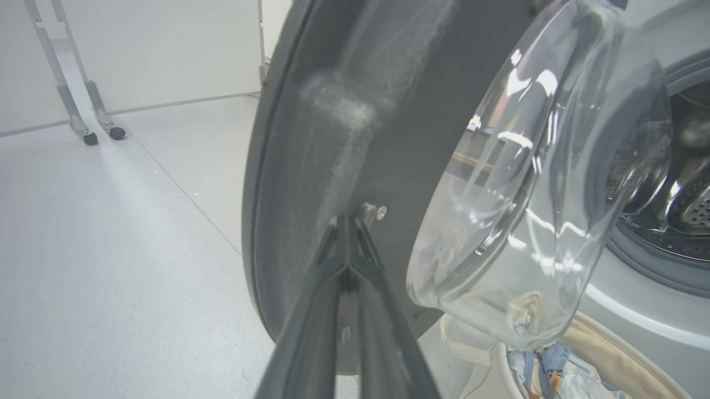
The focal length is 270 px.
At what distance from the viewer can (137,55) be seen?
1.30 m

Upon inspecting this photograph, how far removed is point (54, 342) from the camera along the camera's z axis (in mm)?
518

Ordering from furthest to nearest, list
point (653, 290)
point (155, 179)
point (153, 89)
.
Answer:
point (153, 89) > point (155, 179) > point (653, 290)

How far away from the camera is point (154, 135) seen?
1.29 m

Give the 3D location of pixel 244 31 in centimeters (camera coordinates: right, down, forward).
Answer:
(-59.8, -89.2, 150.5)

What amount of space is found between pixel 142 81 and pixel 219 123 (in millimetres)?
415

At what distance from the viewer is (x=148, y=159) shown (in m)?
1.11

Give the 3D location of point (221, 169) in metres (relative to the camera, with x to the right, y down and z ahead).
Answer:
(-0.529, -0.092, 1.101)

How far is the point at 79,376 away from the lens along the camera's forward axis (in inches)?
18.85

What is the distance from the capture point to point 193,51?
4.678 feet

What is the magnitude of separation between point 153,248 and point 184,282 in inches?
6.68

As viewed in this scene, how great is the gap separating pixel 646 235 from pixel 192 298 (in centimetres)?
86.6

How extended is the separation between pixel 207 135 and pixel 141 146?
0.28 m

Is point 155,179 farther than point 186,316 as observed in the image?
Yes

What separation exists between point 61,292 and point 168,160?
24.95 inches

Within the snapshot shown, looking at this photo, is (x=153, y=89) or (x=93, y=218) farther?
(x=153, y=89)

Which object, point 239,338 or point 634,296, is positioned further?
point 239,338

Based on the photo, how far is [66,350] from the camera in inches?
20.11

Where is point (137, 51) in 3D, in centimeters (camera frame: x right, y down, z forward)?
(-104.6, -68.4, 129.3)

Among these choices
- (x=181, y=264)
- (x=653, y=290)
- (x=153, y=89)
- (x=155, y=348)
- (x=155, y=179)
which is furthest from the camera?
(x=153, y=89)

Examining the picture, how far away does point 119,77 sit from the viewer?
4.293 ft

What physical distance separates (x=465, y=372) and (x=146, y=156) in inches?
52.74

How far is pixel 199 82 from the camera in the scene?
1.52 meters
